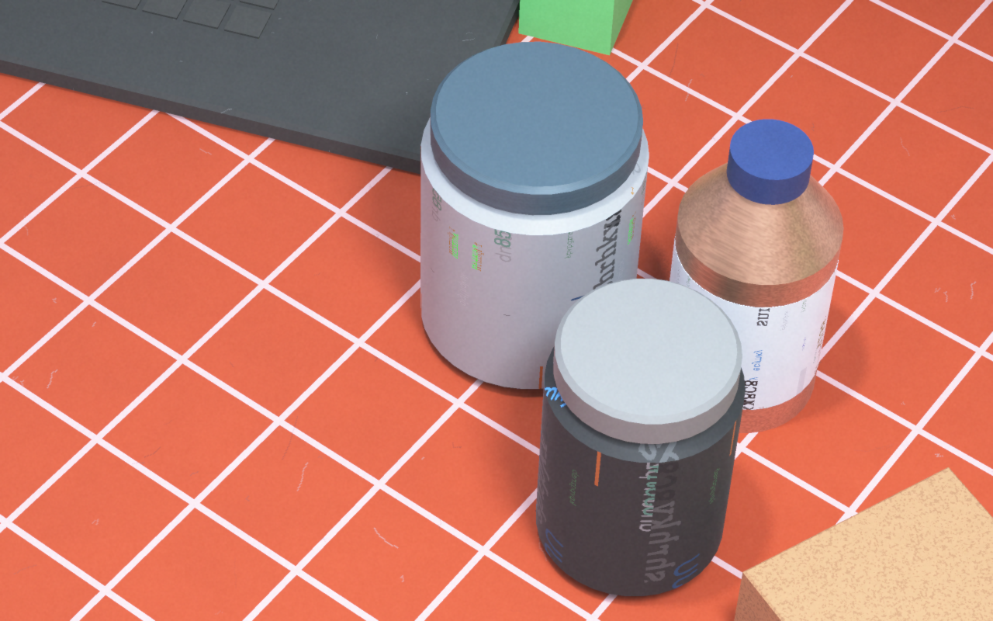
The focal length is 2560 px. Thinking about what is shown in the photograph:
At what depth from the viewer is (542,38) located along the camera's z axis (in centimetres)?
113.0

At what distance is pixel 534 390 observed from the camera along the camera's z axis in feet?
3.294

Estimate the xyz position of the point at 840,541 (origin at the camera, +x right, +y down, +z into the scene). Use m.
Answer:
(0.122, 0.082, 0.908)

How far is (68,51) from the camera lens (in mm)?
1101

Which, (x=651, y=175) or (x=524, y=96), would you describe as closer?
(x=524, y=96)

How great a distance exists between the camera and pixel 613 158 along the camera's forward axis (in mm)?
926

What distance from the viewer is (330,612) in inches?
36.81

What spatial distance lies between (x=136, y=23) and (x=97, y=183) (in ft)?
0.279

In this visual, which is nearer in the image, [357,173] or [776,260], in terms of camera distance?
[776,260]

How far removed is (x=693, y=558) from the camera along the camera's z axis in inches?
36.62

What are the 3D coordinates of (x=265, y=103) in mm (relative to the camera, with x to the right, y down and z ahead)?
(-98, -87, 1084)

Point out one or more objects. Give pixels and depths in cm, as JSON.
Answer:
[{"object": "bottle", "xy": [765, 261], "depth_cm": 92.3}]

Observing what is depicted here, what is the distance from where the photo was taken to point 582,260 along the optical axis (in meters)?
0.944

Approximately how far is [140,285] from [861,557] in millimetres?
317

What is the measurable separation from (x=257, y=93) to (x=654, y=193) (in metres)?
0.174

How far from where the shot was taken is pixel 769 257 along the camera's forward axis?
0.923 metres

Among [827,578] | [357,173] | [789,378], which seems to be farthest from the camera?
[357,173]

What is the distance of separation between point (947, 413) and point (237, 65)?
1.103 ft
